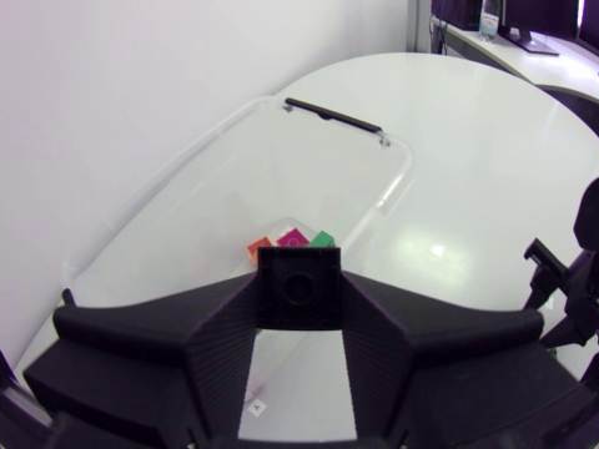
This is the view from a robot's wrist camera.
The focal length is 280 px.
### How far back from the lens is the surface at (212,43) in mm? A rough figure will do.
Roughly 439 mm.

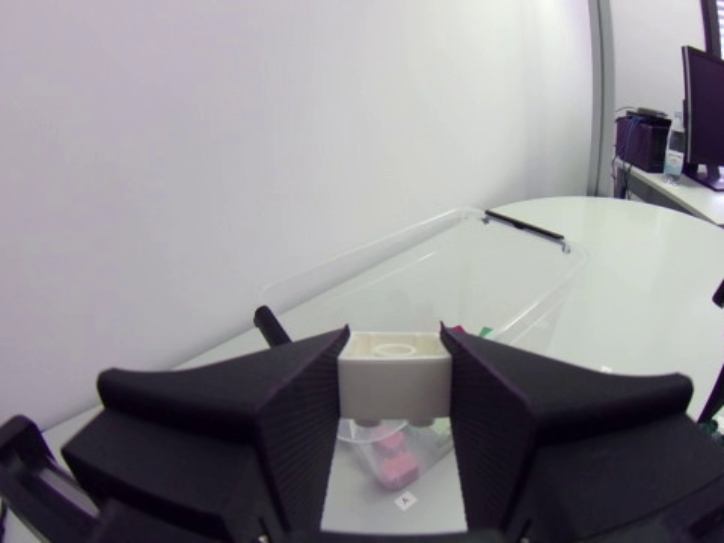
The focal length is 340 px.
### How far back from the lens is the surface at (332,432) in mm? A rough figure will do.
Roughly 85 mm.

